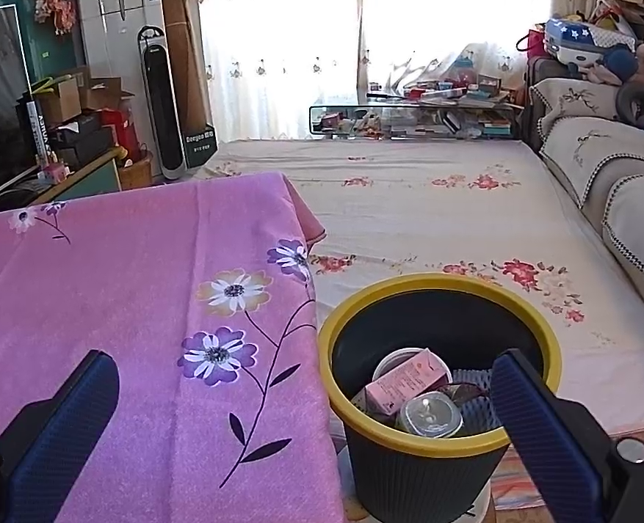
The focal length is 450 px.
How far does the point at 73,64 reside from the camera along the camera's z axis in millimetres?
2239

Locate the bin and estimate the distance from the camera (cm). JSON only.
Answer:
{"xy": [454, 454], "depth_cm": 31.1}

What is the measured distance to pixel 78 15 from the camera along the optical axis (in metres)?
2.064

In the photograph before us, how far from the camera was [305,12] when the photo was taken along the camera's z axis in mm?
2533

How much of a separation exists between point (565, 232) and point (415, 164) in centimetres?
85.3

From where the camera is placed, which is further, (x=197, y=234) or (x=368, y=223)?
(x=368, y=223)

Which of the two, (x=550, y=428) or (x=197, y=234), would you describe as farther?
(x=197, y=234)

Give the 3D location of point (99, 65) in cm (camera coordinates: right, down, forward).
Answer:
(-130.8, -114.0, 224.5)

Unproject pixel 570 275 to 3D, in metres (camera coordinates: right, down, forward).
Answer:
(0.774, 0.055, 1.259)

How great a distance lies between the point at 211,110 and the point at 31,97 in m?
1.358

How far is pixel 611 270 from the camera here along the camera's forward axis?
1252mm

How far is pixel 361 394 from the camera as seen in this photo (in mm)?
439

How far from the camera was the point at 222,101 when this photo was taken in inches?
112.24

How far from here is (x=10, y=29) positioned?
1540 mm

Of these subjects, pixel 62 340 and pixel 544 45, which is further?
pixel 544 45

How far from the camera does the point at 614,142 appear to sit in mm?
1419

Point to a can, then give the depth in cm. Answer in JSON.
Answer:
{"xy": [429, 414], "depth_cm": 36.0}

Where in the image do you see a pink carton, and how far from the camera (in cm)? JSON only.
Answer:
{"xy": [402, 376], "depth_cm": 46.0}

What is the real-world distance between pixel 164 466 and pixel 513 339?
1.181ft

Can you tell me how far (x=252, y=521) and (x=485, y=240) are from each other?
1413 millimetres
